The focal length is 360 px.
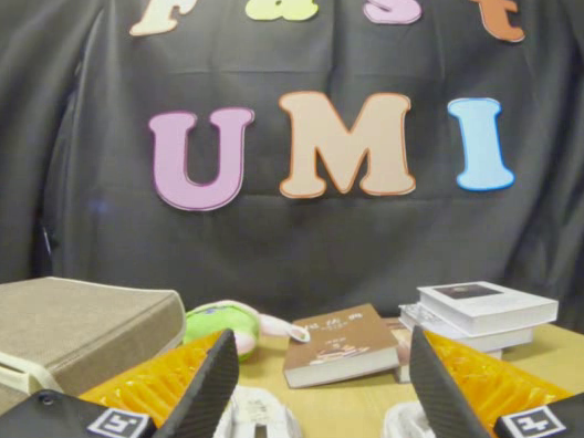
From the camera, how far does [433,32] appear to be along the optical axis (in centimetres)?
91.4

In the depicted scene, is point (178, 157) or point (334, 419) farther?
point (178, 157)

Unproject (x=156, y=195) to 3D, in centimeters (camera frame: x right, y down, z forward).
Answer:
(-38.1, -7.0, 96.6)

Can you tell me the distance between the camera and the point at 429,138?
3.013 feet

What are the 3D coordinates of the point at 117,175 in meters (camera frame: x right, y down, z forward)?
(-0.509, -0.135, 0.961)

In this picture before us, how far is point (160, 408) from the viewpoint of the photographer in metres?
0.085

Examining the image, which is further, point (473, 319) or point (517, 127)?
point (517, 127)

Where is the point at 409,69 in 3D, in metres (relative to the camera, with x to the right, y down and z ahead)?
(0.331, -0.494, 0.920)

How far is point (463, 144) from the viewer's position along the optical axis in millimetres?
904

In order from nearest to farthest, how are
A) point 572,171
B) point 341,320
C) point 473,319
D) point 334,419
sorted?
1. point 334,419
2. point 473,319
3. point 341,320
4. point 572,171

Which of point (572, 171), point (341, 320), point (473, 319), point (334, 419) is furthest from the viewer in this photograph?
point (572, 171)

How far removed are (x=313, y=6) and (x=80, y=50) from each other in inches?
31.91

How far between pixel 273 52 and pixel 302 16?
0.177m

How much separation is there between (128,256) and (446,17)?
128.2 cm

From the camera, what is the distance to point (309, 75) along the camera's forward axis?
0.943m

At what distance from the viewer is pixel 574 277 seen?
0.818m

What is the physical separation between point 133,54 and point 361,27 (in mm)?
730

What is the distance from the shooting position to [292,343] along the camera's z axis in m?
0.570

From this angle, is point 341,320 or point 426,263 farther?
point 426,263

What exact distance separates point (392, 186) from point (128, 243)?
2.468 ft

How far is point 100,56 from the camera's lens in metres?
0.957

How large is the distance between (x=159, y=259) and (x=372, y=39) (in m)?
0.950

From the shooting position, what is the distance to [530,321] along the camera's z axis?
1.472ft
